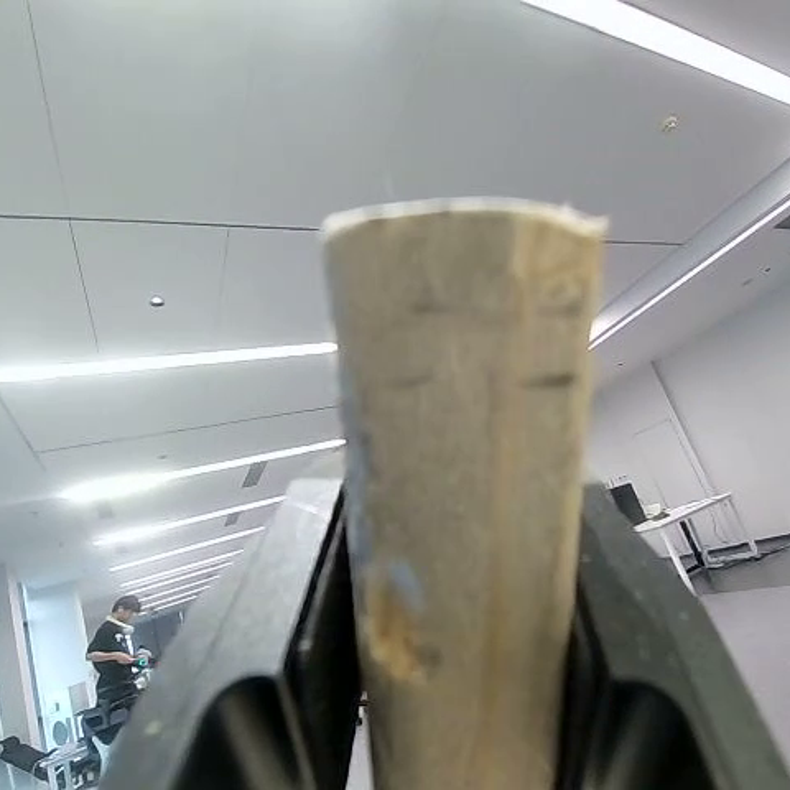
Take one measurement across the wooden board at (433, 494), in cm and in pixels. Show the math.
Physical span ≈ 2.9 cm
Edges: (349, 494), (580, 494)
Span in the image = 580 − 349 = 231 px
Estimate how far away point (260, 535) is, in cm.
7.0
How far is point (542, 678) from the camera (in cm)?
6.4
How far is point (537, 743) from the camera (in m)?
0.066
